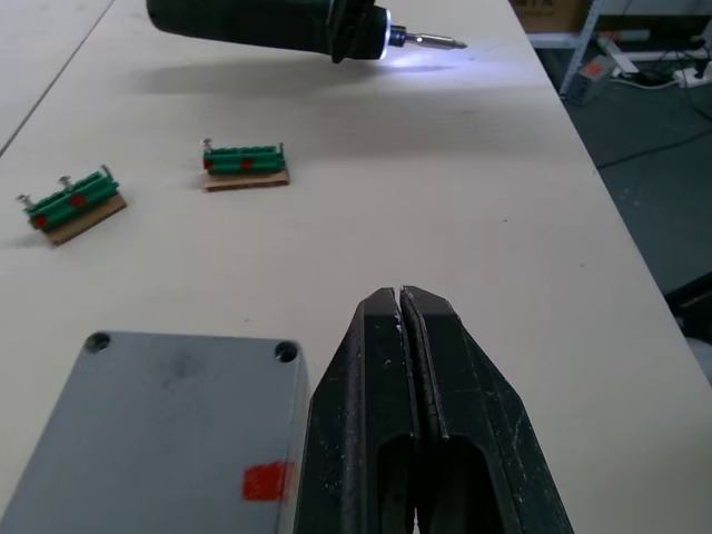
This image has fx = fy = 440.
the spot at pixel column 200, row 136 camera depth ... 28.8 centimetres
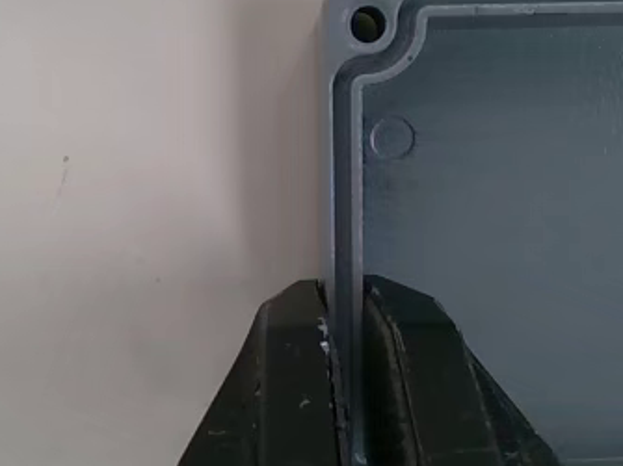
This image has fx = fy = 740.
the spot at pixel column 186, row 114 camera depth ... 9.9 centimetres
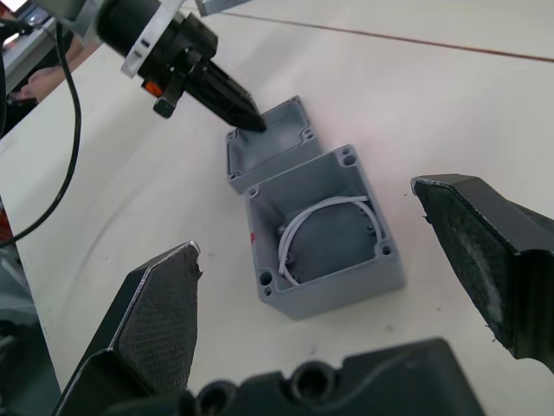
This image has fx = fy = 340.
the spot at pixel column 260, row 247 camera depth ... 18.9 centimetres
